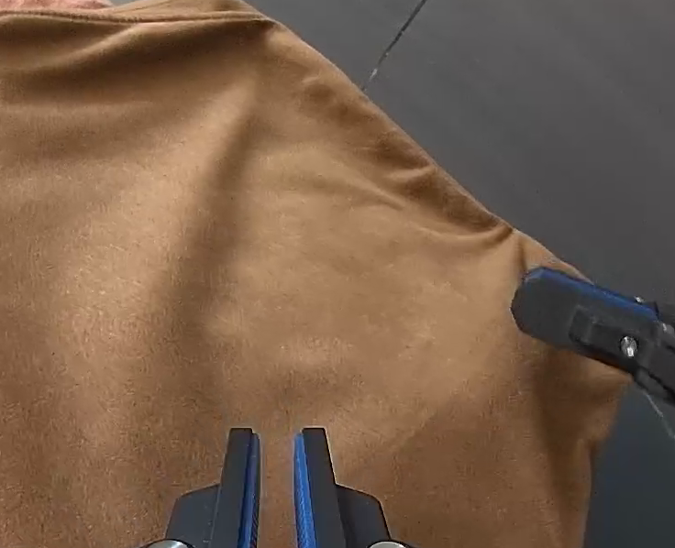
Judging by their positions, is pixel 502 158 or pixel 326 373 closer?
pixel 326 373

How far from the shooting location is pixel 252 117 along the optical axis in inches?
9.40

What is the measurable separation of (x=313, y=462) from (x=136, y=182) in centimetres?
12.3

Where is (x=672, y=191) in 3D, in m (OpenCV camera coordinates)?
(0.624, -0.156, 0.901)

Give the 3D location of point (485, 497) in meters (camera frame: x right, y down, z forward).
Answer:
(0.049, 0.070, 0.165)

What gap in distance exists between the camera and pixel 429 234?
25.0cm

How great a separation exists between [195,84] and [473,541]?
0.692ft

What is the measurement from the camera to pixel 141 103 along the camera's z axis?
0.212 metres

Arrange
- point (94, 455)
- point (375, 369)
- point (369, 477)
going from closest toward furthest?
point (94, 455), point (369, 477), point (375, 369)

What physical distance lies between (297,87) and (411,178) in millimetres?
70

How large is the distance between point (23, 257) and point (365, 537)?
0.117m

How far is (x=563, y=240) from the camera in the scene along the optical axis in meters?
1.047

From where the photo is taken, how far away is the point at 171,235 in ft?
0.563

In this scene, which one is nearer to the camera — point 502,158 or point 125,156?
point 125,156

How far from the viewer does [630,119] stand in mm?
883

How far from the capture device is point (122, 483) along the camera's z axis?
0.377 feet

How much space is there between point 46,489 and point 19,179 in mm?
101

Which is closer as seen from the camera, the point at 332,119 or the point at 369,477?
the point at 369,477

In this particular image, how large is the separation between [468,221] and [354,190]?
6.4 cm

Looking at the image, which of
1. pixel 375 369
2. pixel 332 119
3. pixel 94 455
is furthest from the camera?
pixel 332 119

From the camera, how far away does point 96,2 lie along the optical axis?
28.5 cm

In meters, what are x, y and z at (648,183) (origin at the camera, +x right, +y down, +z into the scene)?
(0.580, -0.169, 0.919)

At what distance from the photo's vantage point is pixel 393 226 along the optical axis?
241mm
